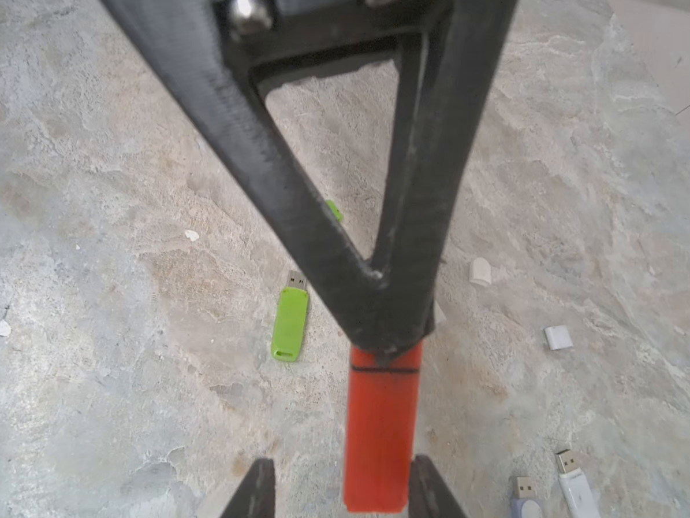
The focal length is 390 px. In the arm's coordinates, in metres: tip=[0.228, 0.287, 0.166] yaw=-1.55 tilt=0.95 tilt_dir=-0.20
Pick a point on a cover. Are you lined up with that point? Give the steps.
Cover: at (381, 437)
Where the gripper would land if it went straight down: (341, 473)
Offset right in the image: about 0.008 m
Offset up in the image: about 0.007 m
Image right, in the arm's axes = (cos(yaw), sin(yaw)) = (cos(-1.55), sin(-1.55)) = (0.021, -1.000)
Image up, in the arm's axes = (-sin(yaw), cos(yaw)) = (1.000, 0.021)
Move = offset right * image right + offset up * image up = 0.008 * (0.021, -1.000) + 0.007 * (1.000, 0.021) = (0.007, -0.008) m
New position = tip + move = (0.228, 0.287) + (0.007, -0.008) = (0.235, 0.279) m
Length of the move = sqrt(0.007^2 + (-0.008)^2) = 0.011 m
Lined up (within 0.02 m)? 0.011 < 0.02, so yes
